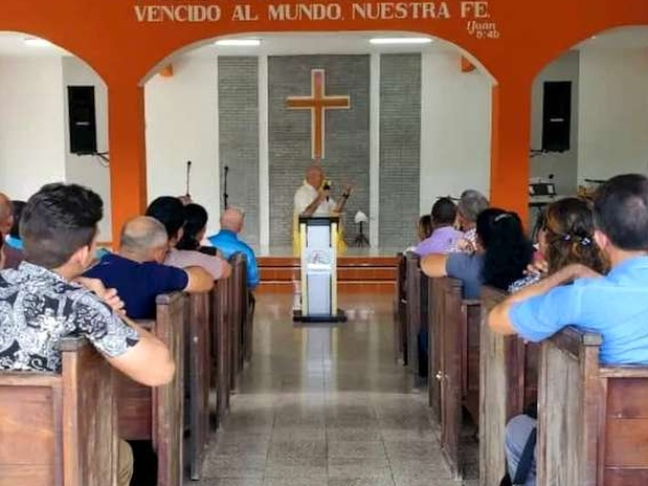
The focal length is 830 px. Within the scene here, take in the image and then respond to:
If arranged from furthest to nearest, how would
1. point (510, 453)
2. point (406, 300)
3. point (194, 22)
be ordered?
1. point (194, 22)
2. point (406, 300)
3. point (510, 453)

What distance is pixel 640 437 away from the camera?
73.2 inches

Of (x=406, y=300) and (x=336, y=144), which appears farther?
(x=336, y=144)

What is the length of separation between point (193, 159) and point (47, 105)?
2.43 metres

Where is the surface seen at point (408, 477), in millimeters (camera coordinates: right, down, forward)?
(353, 979, 3479)

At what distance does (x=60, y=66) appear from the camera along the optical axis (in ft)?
40.8

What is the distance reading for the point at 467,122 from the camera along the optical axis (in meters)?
12.5

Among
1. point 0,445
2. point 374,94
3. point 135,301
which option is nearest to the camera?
point 0,445

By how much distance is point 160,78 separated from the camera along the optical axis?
1235cm

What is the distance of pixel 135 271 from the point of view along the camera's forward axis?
3047 millimetres

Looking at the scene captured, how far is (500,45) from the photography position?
7.23 metres

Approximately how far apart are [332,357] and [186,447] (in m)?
2.28

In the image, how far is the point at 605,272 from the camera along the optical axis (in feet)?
8.32

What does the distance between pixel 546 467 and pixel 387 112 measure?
10.6 meters

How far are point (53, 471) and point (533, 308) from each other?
1.19 m

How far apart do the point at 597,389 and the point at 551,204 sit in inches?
44.9

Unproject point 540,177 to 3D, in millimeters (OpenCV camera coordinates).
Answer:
(3225, -976, 12530)

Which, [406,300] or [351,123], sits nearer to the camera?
[406,300]

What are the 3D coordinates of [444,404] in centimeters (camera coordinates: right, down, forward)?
(53, 72, 370)

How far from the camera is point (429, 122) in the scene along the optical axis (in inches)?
491

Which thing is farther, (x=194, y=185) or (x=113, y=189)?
(x=194, y=185)

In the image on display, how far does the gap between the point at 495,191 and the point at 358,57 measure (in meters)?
5.39

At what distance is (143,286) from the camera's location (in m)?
3.02
